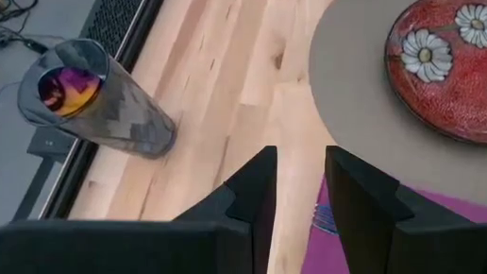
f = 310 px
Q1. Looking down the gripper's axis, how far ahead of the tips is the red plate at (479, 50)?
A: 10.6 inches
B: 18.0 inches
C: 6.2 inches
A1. A

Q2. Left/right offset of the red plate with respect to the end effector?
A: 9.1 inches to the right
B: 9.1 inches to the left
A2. A

